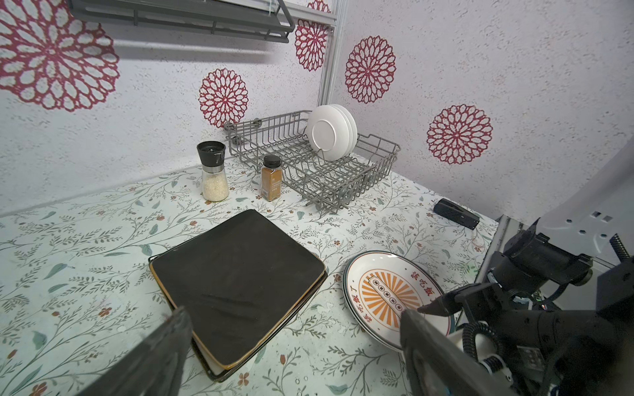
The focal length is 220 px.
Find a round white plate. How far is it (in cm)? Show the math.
Location: (327, 127)
Edge pixels: (318, 107), (338, 158)
Size in the image = sqrt((338 - 318)^2 + (158 - 107)^2) = 55 px
Actual size ≈ 17.7 cm
Distance = focal length * actual size / size in the image = 220 * 17.7 / 55 = 70.8 cm
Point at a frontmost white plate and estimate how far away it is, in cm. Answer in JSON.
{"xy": [390, 286], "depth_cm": 40.6}
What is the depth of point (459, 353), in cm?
6.8
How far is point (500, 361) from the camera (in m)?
0.207
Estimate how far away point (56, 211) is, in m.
0.476
